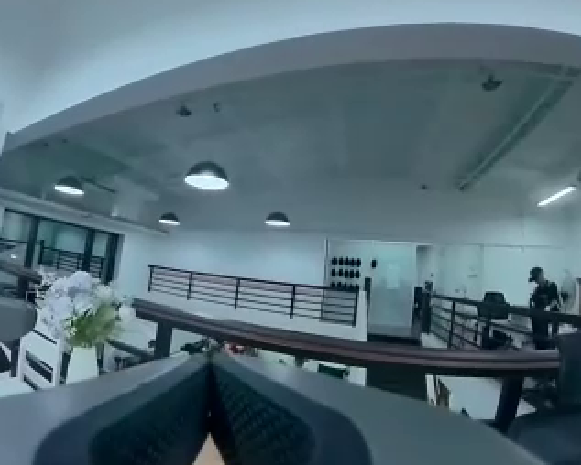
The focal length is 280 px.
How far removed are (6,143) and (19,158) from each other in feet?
7.231

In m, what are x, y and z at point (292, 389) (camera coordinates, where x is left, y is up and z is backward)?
(-0.002, -0.048, -0.080)

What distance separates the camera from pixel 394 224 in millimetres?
5764

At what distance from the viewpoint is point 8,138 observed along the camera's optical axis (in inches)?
62.30

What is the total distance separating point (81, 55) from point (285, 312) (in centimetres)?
595.2

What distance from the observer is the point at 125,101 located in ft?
4.456

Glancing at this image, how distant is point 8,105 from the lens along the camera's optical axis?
143.3cm

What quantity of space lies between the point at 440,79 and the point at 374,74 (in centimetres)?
77.9

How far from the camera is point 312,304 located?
6212 millimetres

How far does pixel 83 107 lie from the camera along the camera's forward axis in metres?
1.357

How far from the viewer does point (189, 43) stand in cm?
117.4

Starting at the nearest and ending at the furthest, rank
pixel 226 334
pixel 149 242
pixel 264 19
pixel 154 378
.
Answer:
pixel 154 378
pixel 226 334
pixel 264 19
pixel 149 242

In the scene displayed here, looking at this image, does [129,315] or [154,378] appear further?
[129,315]

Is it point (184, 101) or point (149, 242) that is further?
point (149, 242)

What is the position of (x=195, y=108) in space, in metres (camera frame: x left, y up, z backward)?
(1.215, 1.675, -3.321)

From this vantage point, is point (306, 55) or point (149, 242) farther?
point (149, 242)

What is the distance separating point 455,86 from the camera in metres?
2.922

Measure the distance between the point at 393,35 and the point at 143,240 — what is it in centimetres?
689.9

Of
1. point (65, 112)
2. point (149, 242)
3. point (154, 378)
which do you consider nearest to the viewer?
point (154, 378)

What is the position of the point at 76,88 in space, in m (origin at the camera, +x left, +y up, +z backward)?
(1.419, 1.009, -1.364)

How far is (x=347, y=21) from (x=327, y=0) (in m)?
0.176

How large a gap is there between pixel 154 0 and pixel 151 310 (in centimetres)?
196.2

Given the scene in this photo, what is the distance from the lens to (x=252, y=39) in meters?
1.084
